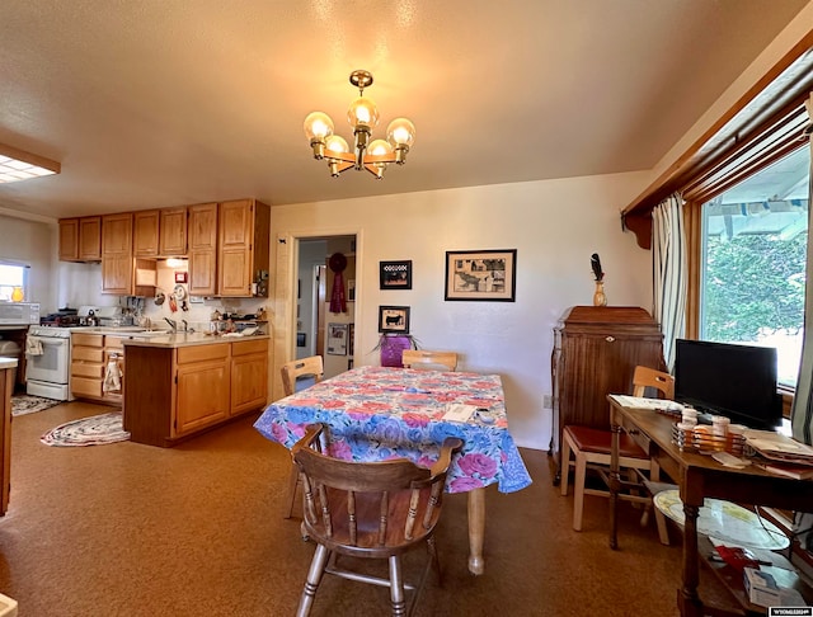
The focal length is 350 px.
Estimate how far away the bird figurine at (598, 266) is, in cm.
268.0
